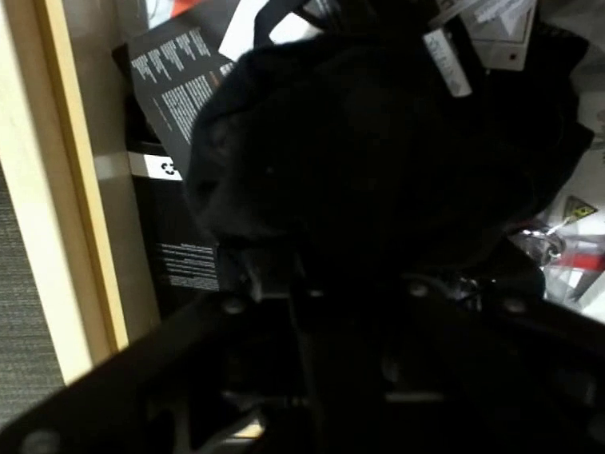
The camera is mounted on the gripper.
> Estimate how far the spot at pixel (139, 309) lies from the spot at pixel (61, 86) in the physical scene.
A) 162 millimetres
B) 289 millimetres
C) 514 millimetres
A) 162 millimetres
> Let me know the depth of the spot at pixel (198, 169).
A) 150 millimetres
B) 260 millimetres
A) 150 millimetres
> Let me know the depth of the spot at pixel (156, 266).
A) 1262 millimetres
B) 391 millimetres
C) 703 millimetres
B) 391 millimetres
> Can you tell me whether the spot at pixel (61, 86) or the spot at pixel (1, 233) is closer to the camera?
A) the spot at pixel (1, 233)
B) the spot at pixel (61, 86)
B) the spot at pixel (61, 86)
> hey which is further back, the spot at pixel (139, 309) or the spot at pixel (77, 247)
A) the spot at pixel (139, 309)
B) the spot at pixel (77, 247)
A) the spot at pixel (139, 309)
